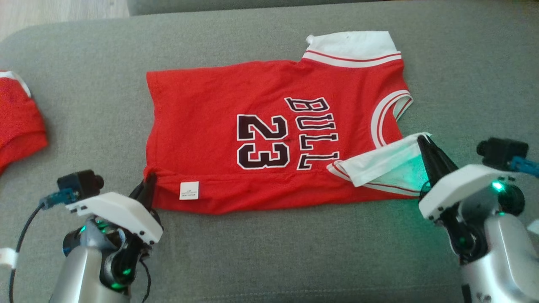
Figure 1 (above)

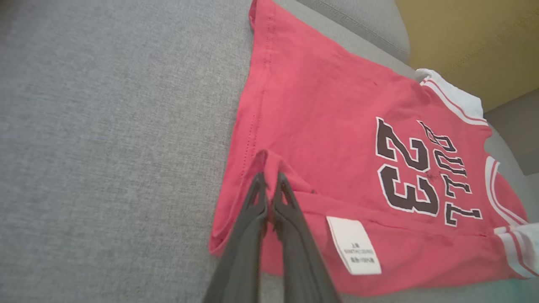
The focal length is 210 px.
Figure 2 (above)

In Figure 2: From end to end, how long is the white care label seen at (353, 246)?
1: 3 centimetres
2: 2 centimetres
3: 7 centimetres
1

